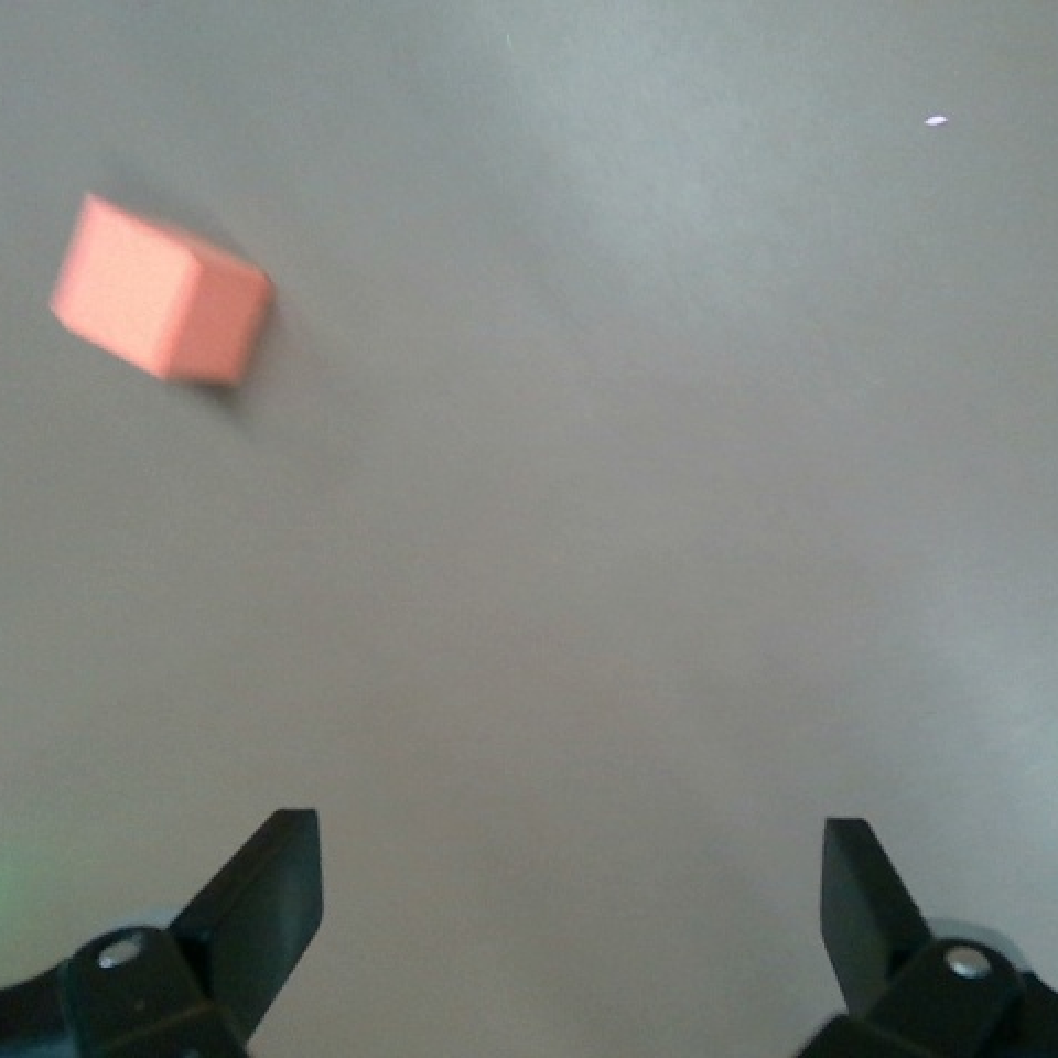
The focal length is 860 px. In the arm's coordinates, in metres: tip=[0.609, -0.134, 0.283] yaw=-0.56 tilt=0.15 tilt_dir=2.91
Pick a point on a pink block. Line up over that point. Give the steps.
Pink block: pixel (146, 292)
Going straight down, the gripper lands at: (683, 582)
Offset right in the picture ≈ -0.246 m
Offset up in the picture ≈ 0.150 m
Picture right, in the arm's axes = (cos(yaw), sin(yaw)) = (cos(-0.56), sin(-0.56)) = (0.847, -0.531)
Picture up, in the arm's axes = (-sin(yaw), cos(yaw)) = (0.531, 0.847)
Move = offset right × picture right + offset up × picture up = -0.246 × (0.847, -0.531) + 0.150 × (0.531, 0.847) = (-0.129, 0.258) m
New position = tip + move = (0.609, -0.134) + (-0.129, 0.258) = (0.480, 0.124) m
Distance to move = √((-0.129)² + 0.258²) = 0.288 m
Already lined up (within 0.02 m)? 0.288 ≥ 0.02, so no
